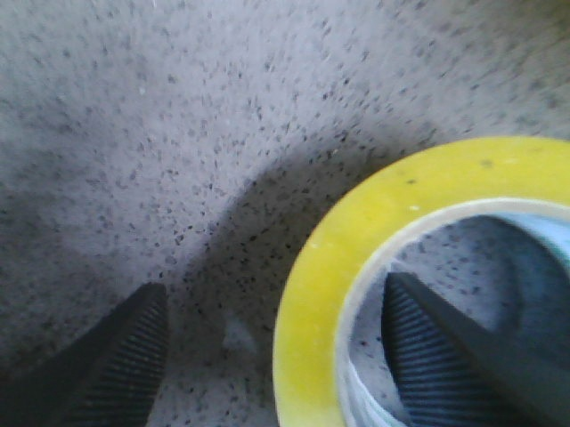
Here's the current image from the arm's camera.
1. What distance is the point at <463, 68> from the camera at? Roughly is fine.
16 centimeters
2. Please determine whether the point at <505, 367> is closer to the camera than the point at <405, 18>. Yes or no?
Yes
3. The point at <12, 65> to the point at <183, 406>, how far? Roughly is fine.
15 centimeters
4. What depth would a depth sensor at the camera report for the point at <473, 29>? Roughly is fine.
16 centimeters
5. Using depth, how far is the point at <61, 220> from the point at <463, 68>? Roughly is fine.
16 centimeters
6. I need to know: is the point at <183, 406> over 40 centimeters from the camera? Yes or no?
No
